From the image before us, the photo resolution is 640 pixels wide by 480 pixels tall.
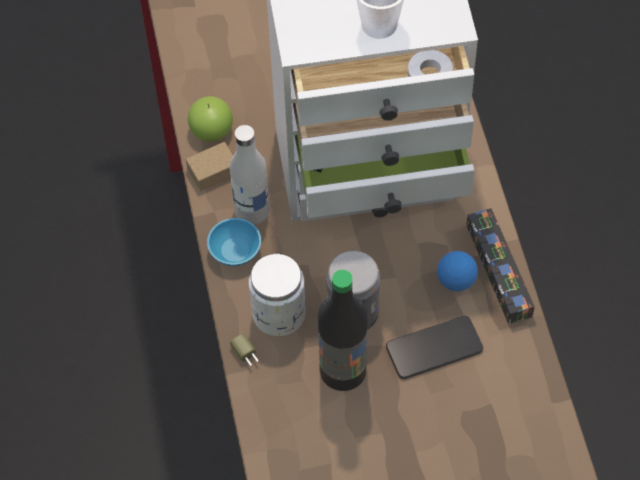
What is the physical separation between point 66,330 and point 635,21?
1.66m

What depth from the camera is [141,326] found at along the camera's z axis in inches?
144.72

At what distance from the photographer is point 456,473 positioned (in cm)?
247.0

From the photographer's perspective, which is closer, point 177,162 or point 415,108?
point 415,108

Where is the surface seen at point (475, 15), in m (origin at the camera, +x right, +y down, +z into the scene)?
(0.405, -0.584, 4.129)

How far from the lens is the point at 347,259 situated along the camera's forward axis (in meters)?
2.51

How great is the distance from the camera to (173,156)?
151.01 inches

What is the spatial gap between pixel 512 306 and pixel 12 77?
1.91 metres

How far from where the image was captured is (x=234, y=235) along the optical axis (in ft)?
8.83

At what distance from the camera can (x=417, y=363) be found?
255.9 centimetres

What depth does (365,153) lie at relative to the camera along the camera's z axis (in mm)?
2428

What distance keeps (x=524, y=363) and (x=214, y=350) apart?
48.02 inches

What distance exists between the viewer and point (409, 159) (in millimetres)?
2552

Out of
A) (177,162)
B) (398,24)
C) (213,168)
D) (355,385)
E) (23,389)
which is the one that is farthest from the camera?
(177,162)

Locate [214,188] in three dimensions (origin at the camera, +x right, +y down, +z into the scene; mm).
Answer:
(-183, -89, 2747)

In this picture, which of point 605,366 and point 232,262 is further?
point 605,366

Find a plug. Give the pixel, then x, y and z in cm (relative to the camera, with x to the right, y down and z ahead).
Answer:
(243, 348), at (-12.4, 17.5, 256.1)

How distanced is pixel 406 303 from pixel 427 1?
520mm
